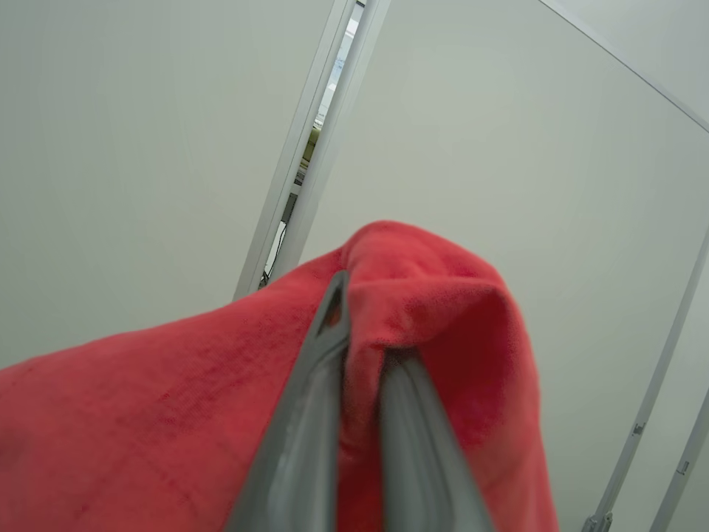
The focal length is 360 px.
Query: I'd like to know the distance between the slanted pale metal post at [292, 147] and the surface at [63, 63]. Reply in plain English.
Result: About 29 cm, straight-line.
Query: I'd like to know the distance between the surface at [286, 264] and the surface at [582, 290]. Reply in plain English.
Result: About 64 cm, straight-line.
Query: I'd like to know the distance between the surface at [204, 202] and the surface at [323, 31]. Reply in plain English.
Result: About 31 cm, straight-line.
